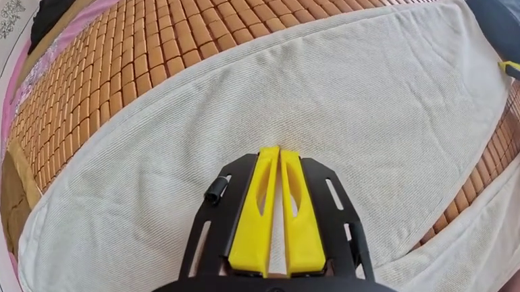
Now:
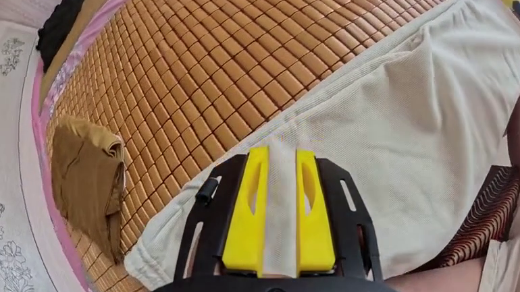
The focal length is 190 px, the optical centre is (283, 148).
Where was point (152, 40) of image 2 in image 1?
[99, 93]
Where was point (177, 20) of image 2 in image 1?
[130, 74]
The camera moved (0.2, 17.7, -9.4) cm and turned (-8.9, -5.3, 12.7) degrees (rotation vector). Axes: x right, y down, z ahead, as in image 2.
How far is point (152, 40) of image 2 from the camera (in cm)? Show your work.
Match in image 1: (99, 93)
Lens distortion: too large to triangulate
Depth by eye ~ 31.0 cm
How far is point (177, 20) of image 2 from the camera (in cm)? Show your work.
Match in image 1: (130, 74)
Lens distortion: too large to triangulate
Depth by eye ~ 30.4 cm
